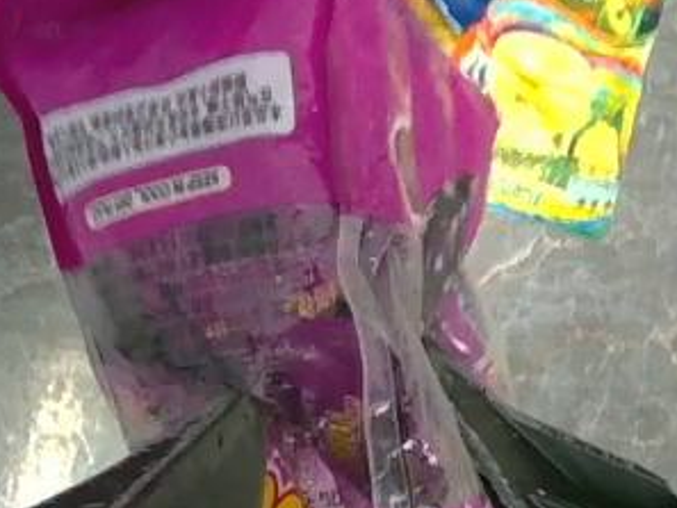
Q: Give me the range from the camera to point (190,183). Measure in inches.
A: 6.5 in
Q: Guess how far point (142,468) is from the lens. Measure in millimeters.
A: 112 mm
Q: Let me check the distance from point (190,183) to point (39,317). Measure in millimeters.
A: 170 mm
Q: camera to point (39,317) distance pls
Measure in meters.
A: 0.318 m
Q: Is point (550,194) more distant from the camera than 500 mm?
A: no
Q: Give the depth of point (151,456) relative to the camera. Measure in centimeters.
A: 11.5 cm
